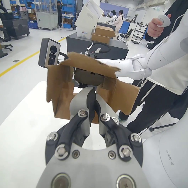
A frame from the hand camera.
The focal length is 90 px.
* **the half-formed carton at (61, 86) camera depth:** 13cm.
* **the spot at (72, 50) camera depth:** 105cm.
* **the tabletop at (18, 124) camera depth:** 44cm.
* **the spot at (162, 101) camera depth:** 58cm.
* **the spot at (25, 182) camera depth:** 29cm.
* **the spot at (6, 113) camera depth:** 111cm.
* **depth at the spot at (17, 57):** 220cm.
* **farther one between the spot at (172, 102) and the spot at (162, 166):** The spot at (172, 102).
